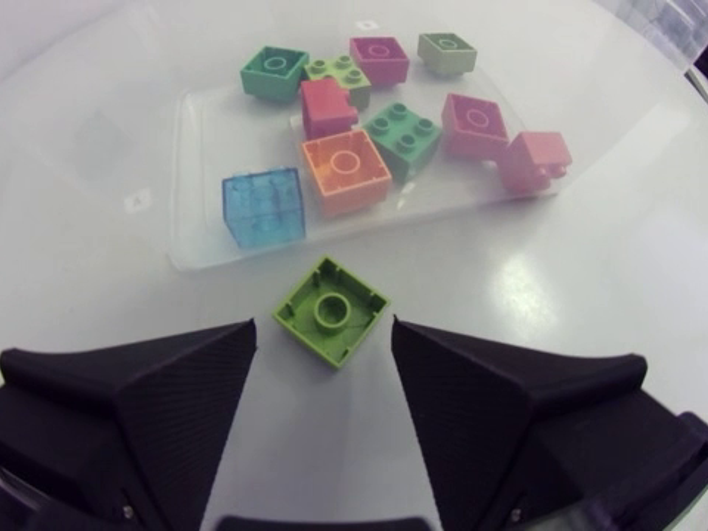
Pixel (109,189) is zero centimetres above the tabletop.
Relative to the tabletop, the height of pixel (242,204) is three centimetres.
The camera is fourteen centimetres above the tabletop.
